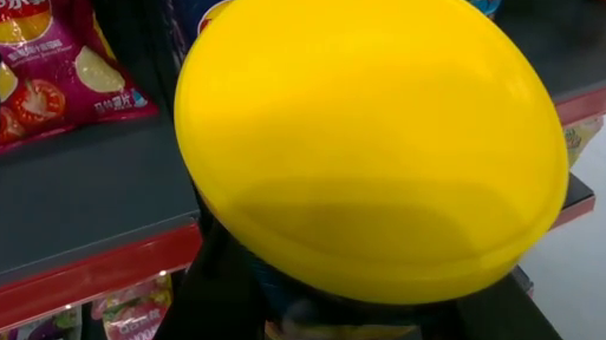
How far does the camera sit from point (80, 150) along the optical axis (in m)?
0.407

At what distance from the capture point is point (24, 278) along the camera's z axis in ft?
1.009

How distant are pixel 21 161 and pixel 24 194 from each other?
5.2 centimetres

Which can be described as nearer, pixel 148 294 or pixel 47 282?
pixel 47 282

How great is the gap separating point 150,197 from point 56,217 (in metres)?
0.083

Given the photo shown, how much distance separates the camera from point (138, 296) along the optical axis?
680mm

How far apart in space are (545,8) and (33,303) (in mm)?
797

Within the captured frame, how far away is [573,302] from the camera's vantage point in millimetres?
1302

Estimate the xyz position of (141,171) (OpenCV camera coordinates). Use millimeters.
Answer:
(-161, 2, 383)

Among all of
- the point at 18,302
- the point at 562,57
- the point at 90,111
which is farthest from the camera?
the point at 562,57

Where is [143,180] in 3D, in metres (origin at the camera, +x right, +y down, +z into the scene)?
(-0.155, 0.010, 0.375)

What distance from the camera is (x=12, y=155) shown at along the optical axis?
0.406 meters

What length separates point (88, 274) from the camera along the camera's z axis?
0.321 metres

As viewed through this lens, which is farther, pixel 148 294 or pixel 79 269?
pixel 148 294

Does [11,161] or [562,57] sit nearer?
[11,161]

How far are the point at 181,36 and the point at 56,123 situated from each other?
232mm

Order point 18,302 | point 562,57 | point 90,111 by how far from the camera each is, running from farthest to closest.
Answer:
point 562,57 > point 90,111 > point 18,302

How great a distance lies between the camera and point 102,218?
34.3 cm

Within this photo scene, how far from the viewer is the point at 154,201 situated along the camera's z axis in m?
0.356

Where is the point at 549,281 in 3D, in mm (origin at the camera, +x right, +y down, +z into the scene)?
(862, 391, 1348)

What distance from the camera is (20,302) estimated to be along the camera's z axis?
1.021 feet

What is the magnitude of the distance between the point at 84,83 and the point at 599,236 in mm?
1785

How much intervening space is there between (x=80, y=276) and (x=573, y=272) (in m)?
1.591
